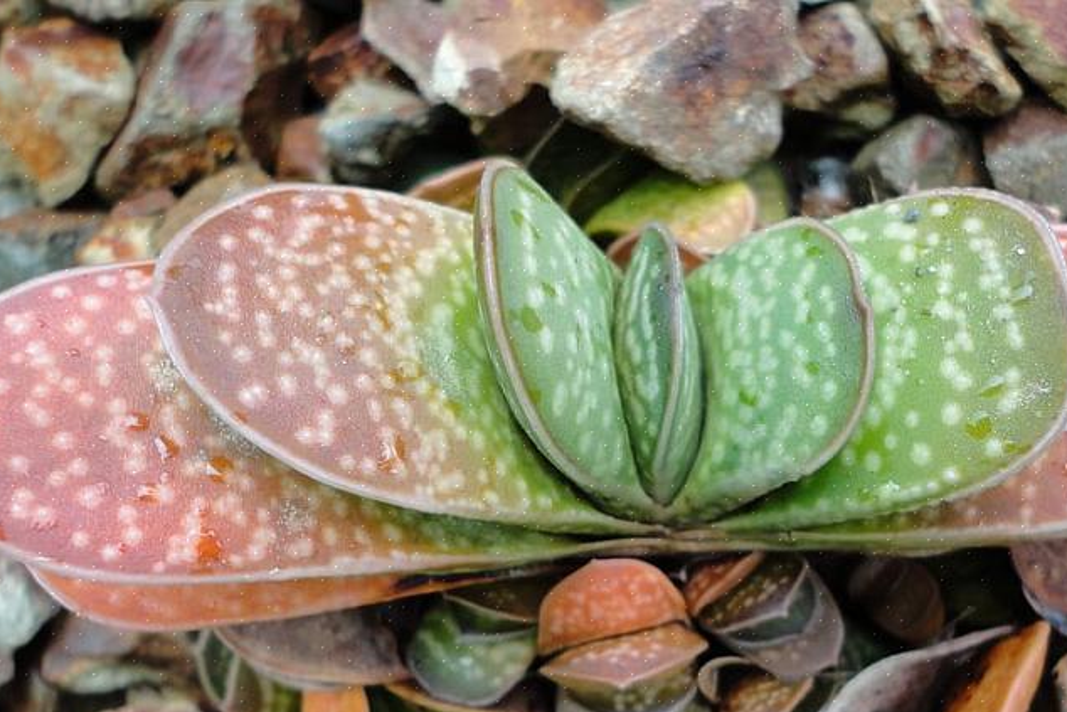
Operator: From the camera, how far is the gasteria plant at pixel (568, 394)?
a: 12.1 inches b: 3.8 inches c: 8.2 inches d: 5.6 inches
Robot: d
